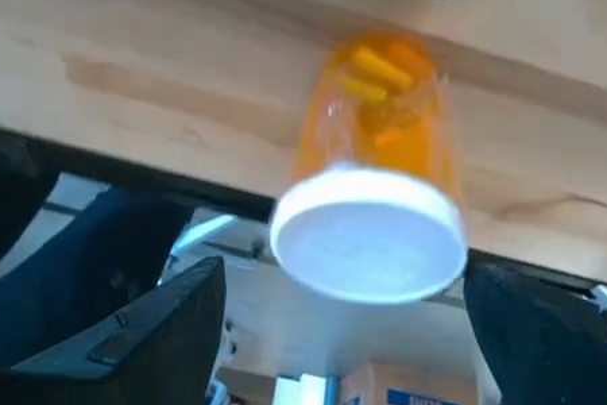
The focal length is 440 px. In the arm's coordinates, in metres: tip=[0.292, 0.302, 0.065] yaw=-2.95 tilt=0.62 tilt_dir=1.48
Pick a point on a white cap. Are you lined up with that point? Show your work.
White cap: pixel (370, 238)
Spot straight below the gripper: (352, 272)
Error right in the image ~ 0.002 m
Error up in the image ~ 0.016 m
Image right, in the arm's axes = (cos(yaw), sin(yaw)) = (cos(-2.95), sin(-2.95)) = (-0.982, -0.190)
Image up, in the arm's axes = (-sin(yaw), cos(yaw)) = (0.190, -0.982)
Move = error right * image right + error up * image up = 0.002 * (-0.982, -0.190) + 0.016 * (0.190, -0.982) = (0.001, -0.016) m
Target = tip + move = (0.292, 0.302) + (0.001, -0.016) = (0.293, 0.286) m
Distance to move = sqrt(0.001**2 + (-0.016)**2) = 0.016 m
Lined up (within 0.02 m)? 0.016 < 0.02, so yes
